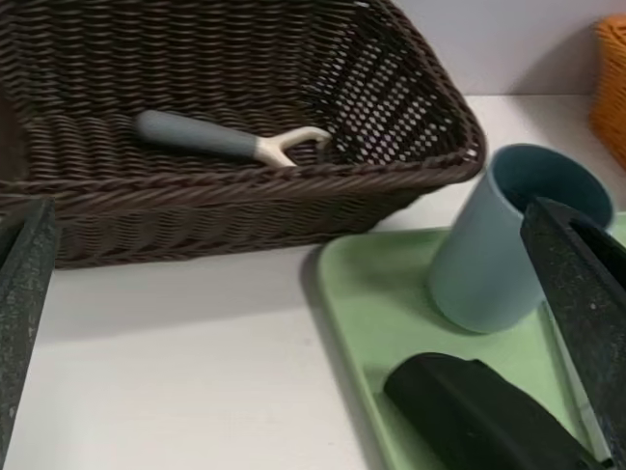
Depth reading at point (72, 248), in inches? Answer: 13.1
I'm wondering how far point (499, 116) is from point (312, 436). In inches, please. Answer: 14.6
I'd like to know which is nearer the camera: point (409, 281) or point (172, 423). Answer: point (172, 423)
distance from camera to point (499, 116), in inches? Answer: 23.1
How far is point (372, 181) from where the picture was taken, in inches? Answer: 13.1
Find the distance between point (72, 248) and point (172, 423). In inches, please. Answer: 4.3
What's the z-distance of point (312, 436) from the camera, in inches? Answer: 13.1
